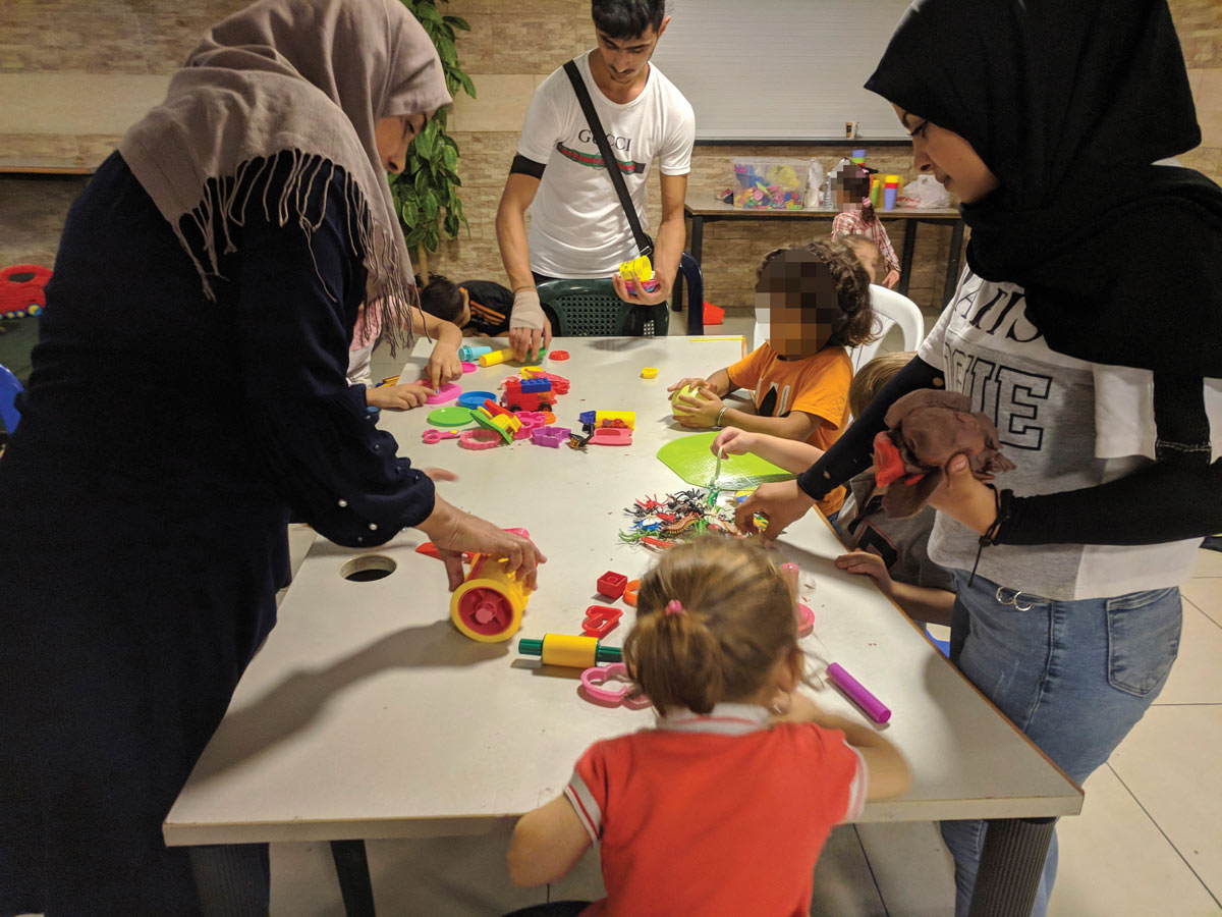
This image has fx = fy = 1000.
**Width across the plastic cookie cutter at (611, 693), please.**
7cm

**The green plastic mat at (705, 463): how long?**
28cm

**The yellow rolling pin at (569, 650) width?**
5cm

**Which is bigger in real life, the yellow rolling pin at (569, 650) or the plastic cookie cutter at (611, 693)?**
The yellow rolling pin

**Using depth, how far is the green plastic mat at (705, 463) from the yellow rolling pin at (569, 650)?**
70cm

